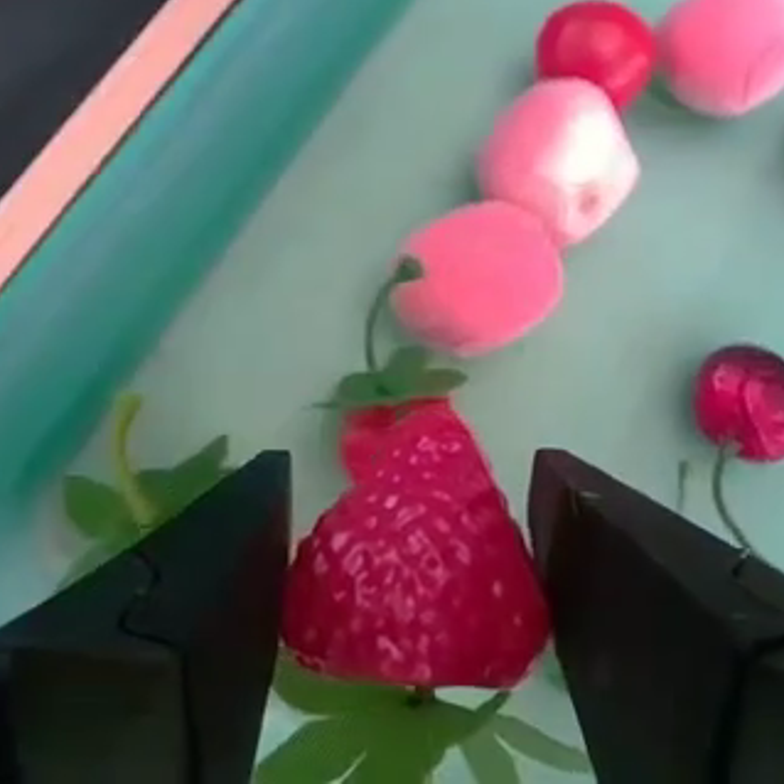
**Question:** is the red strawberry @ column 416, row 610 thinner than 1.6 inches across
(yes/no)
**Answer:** Yes

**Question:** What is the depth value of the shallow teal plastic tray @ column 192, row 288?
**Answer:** About 6.3 inches

